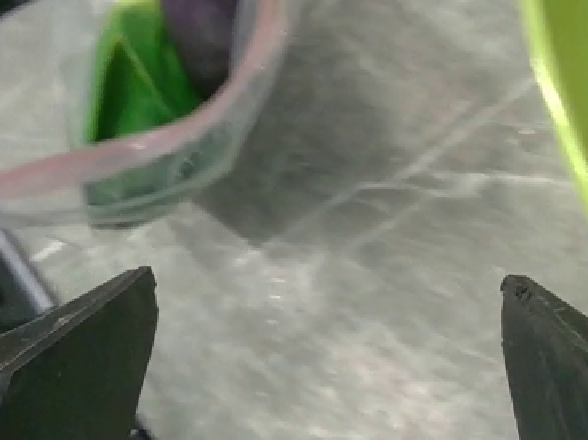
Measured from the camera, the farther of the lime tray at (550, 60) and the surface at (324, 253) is the surface at (324, 253).
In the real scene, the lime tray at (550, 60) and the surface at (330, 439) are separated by 24.5 cm, point to point.
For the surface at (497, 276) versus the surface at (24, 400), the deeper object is the surface at (497, 276).
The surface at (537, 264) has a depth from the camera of 35.7 cm.
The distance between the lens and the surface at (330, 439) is 40.5 cm.
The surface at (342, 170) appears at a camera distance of 41.9 cm.
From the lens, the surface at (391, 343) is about 39.3 cm away.
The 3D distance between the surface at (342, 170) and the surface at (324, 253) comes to 5.1 cm.
